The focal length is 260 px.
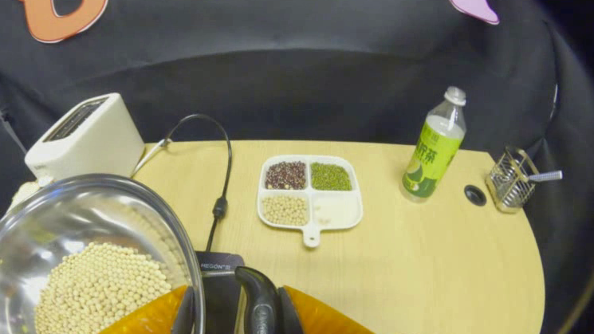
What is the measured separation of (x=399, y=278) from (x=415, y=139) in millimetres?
488

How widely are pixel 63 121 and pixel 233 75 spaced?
1.254ft

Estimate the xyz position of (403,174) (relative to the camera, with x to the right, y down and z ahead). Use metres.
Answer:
(0.197, 0.011, 0.441)

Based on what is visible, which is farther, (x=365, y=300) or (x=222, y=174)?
(x=222, y=174)

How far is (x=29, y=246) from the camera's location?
0.476 ft

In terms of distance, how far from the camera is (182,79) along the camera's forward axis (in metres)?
0.533

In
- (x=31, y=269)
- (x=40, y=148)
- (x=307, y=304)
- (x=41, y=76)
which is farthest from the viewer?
(x=41, y=76)

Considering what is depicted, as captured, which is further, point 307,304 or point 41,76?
point 41,76

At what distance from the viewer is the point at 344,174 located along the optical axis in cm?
45.1

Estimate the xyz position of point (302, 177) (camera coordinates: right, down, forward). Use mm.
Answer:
(10, 20, 441)

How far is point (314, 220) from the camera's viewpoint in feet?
1.222

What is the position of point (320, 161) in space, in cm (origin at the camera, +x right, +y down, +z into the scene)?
(4.5, -1.2, 47.3)

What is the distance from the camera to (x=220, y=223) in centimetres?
37.4

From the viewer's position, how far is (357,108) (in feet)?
2.017

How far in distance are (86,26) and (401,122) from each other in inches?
32.52

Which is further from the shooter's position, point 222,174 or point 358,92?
point 358,92

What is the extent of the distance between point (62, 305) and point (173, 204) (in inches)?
10.89

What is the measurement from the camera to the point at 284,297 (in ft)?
0.408

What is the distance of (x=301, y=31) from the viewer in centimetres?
48.8

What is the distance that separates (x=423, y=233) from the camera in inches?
14.58

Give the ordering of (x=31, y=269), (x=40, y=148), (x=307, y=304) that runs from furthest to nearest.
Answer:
1. (x=40, y=148)
2. (x=31, y=269)
3. (x=307, y=304)

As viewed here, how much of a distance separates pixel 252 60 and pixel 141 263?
0.506 m

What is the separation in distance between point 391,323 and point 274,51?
0.591 meters
